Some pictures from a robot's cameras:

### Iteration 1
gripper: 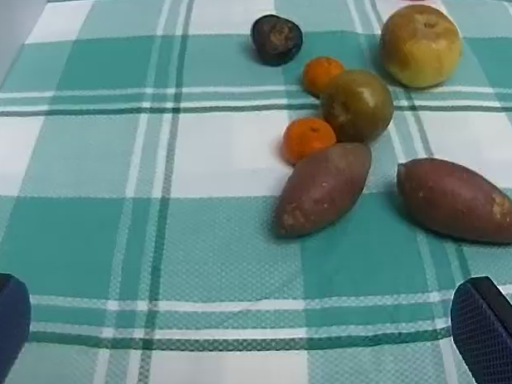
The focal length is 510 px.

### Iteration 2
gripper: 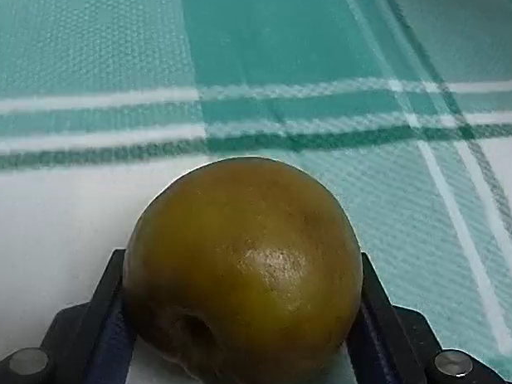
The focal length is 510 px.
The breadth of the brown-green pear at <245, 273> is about 46 mm.
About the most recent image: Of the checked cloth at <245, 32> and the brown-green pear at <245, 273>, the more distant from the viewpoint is the checked cloth.
